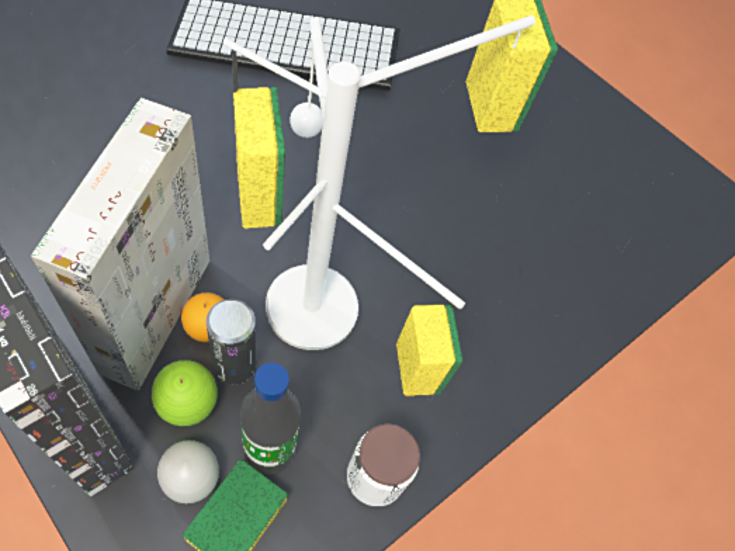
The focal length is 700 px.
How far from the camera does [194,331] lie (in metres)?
0.819

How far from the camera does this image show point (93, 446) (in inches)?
25.39

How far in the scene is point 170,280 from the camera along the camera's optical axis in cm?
78.6

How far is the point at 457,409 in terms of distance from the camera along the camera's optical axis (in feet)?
2.828

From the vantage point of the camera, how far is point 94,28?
1.095 m

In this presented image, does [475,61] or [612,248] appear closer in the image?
[475,61]

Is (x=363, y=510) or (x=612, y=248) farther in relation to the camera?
(x=612, y=248)

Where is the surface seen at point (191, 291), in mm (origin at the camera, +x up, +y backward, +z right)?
(-21, -884, -227)

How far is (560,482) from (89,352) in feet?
4.513

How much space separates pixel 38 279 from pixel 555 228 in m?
0.708

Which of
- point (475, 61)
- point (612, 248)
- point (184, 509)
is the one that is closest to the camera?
point (475, 61)

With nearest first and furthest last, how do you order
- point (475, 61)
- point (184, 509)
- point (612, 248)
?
point (475, 61) → point (184, 509) → point (612, 248)

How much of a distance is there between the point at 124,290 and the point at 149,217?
76 mm

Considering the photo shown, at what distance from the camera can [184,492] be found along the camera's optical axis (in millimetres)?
716

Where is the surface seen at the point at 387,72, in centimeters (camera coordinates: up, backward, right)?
(16.2, -56.5, 1.5)

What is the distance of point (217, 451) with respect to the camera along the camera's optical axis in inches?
31.28

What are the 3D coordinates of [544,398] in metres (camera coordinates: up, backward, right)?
(-0.151, -0.885, 0.215)

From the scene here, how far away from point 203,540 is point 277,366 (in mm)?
243

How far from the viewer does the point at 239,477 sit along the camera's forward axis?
0.754m

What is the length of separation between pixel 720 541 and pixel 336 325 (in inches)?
54.61

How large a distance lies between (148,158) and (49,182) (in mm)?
390

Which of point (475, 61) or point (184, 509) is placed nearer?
point (475, 61)

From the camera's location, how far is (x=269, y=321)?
875mm
